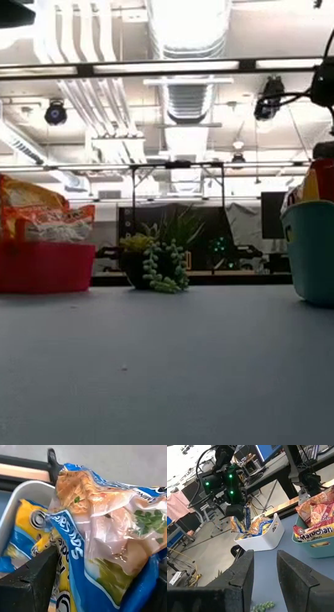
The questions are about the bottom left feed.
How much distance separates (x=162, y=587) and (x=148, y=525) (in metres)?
0.027

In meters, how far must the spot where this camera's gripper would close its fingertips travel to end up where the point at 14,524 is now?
0.101

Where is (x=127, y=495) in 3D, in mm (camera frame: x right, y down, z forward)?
(23, -17, 81)

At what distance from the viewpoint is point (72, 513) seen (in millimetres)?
93

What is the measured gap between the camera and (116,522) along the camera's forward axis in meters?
0.075

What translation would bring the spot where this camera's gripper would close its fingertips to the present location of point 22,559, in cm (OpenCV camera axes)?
(-7.0, 1.5, 4.8)

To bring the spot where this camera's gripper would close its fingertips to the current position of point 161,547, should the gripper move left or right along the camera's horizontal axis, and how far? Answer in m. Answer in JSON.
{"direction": "right", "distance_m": 0.029}

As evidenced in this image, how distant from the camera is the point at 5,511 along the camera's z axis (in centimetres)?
15.6

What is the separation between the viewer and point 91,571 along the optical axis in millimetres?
74

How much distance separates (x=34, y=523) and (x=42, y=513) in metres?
0.014

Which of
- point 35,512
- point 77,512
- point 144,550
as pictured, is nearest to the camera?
point 144,550

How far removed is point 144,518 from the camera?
0.073 meters

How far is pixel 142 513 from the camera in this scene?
7.4 cm

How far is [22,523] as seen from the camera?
0.161 metres

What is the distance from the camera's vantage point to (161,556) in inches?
2.95

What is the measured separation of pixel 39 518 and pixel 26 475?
0.112m

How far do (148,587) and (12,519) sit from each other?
0.490ft

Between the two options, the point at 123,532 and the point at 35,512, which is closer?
the point at 123,532

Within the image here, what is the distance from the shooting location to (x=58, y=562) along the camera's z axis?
0.316 feet

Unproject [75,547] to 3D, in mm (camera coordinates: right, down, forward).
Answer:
(-5, 10, 82)

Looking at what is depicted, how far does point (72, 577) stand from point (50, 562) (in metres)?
0.015

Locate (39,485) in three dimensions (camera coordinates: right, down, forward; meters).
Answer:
(-0.049, -0.048, 0.168)

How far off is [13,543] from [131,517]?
0.432 ft

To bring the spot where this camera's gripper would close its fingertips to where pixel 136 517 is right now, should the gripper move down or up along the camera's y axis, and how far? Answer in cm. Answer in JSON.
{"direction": "up", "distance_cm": 2.3}

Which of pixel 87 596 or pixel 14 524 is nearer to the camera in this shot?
pixel 87 596

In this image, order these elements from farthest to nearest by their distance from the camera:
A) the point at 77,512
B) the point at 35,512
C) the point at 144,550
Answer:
the point at 35,512 > the point at 77,512 > the point at 144,550

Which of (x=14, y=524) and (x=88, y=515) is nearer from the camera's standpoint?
(x=88, y=515)
